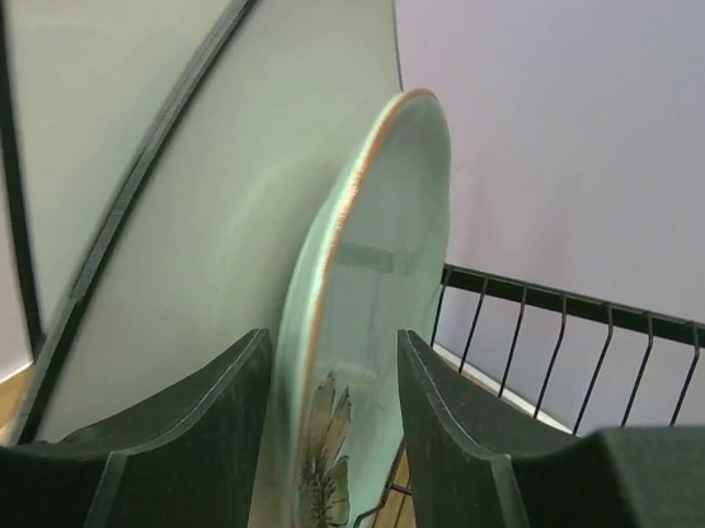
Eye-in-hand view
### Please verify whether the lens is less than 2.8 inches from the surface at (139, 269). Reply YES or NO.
NO.

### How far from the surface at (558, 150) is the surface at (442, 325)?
Roughly 9.4 inches in a straight line.

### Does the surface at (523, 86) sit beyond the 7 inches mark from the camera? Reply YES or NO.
YES.

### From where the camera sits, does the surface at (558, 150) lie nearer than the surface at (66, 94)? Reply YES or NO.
NO.

